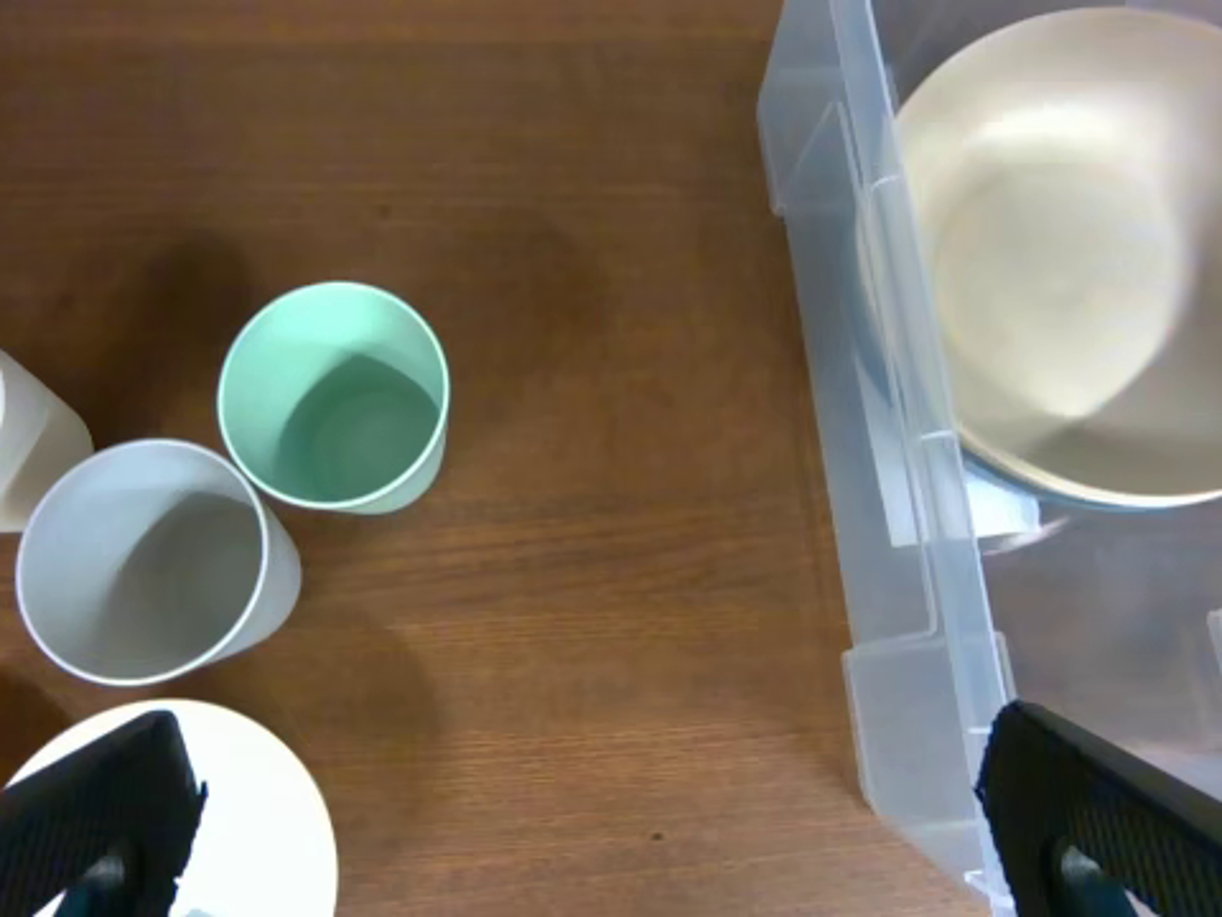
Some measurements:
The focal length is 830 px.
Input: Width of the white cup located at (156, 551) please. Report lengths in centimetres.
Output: 10.0 centimetres
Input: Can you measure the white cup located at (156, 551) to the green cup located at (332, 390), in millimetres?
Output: 93 millimetres
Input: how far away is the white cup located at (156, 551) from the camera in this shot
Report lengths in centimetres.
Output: 32.3 centimetres
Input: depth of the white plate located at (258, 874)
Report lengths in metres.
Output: 0.306 metres
